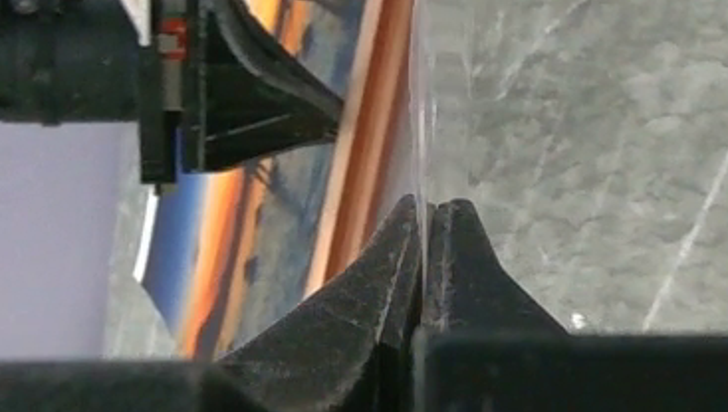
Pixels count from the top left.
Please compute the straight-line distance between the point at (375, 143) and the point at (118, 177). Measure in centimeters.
roughly 50.1 cm
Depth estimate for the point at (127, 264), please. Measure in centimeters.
I'd say 79.8 cm.
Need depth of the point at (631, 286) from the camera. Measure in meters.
Roughly 0.285 m.
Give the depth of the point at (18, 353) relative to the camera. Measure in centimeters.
I'd say 85.2 cm.
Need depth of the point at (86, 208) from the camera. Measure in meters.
Around 0.852 m.
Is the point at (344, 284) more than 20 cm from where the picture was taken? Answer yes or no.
no
